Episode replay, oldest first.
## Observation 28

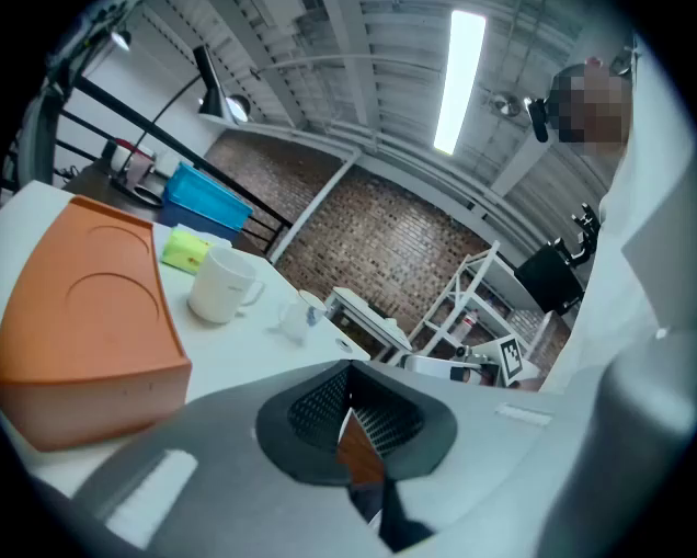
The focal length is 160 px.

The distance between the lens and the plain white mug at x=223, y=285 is 0.21 m.
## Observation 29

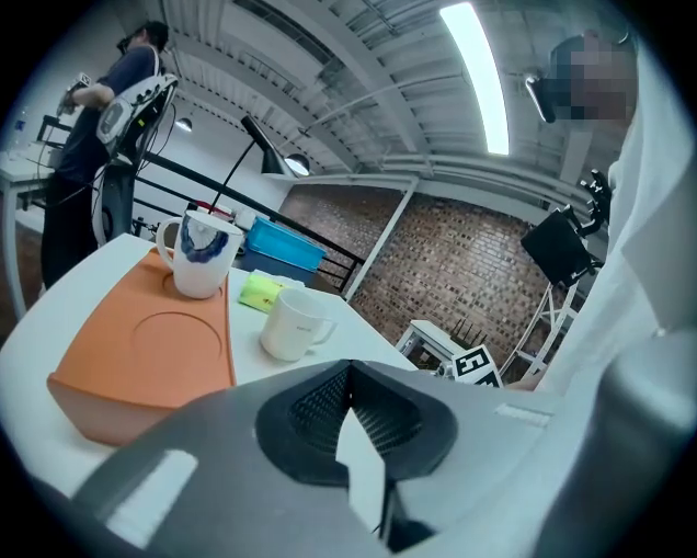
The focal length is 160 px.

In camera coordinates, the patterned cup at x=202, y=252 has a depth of 0.14 m.
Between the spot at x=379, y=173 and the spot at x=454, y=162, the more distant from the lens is the spot at x=379, y=173.
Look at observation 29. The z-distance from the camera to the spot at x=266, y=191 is 4.51 m.
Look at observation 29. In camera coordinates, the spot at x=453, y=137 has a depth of 1.57 m.
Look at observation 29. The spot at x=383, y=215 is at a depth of 2.76 m.
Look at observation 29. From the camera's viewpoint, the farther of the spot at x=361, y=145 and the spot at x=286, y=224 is the spot at x=361, y=145.
